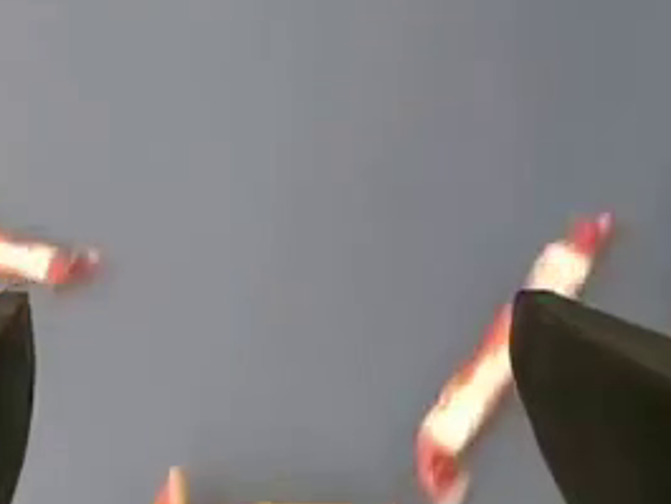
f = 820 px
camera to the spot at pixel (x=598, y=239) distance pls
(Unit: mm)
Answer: 237 millimeters
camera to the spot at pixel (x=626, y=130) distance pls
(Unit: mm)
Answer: 247 millimeters
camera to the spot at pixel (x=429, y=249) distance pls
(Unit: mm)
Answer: 252 millimeters
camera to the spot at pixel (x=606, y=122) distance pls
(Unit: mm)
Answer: 250 millimeters
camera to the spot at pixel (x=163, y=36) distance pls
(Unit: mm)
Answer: 310 millimeters
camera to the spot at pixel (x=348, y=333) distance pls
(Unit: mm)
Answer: 251 millimeters
